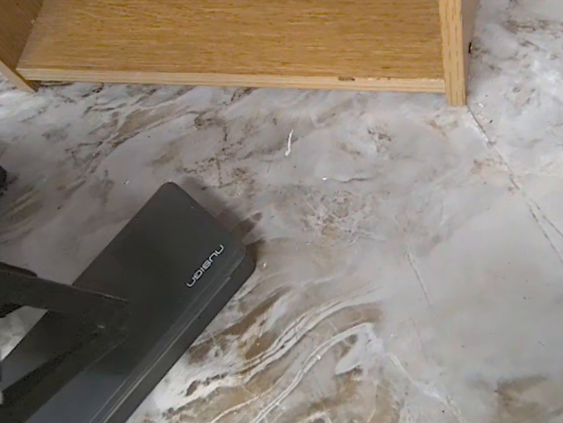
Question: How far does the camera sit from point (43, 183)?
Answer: 410 millimeters

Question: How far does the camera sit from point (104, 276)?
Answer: 328 millimeters

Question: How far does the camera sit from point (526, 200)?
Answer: 292 millimeters

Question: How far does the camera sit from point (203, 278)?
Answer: 306 millimeters

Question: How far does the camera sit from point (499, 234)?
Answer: 289 millimeters

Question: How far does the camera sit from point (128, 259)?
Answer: 328 millimeters

